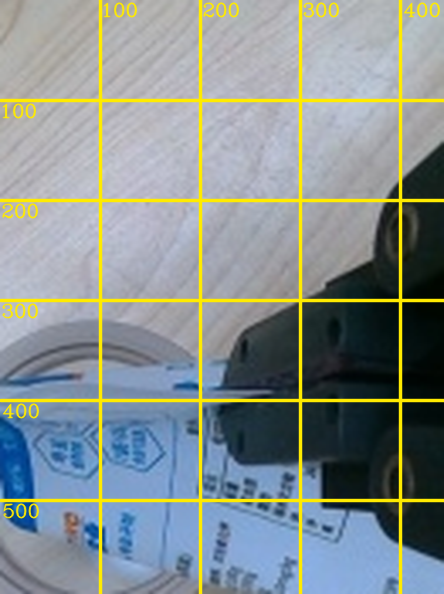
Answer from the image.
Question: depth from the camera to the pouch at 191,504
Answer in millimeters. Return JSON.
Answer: {"result_mm": 136}

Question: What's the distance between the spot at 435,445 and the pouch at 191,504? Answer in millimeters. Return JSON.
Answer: {"result_mm": 79}

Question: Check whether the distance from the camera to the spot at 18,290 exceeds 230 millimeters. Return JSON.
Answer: {"result": true}

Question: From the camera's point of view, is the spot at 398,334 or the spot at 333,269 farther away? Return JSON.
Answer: {"result": "spot at 333,269"}

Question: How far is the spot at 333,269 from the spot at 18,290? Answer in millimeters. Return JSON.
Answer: {"result_mm": 121}

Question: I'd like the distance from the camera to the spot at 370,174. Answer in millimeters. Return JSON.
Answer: {"result_mm": 297}

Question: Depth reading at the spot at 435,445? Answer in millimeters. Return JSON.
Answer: {"result_mm": 66}

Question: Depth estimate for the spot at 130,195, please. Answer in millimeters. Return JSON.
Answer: {"result_mm": 302}

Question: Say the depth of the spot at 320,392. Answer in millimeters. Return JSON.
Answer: {"result_mm": 85}

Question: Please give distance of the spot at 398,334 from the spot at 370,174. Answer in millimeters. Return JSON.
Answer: {"result_mm": 224}

